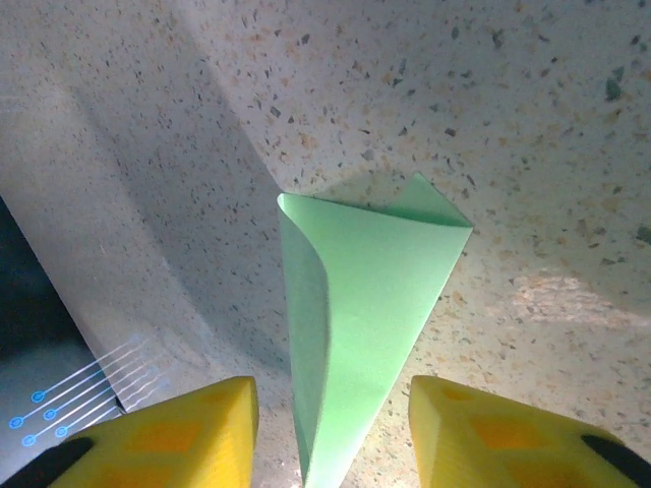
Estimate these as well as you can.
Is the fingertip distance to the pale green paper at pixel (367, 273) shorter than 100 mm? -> Yes.
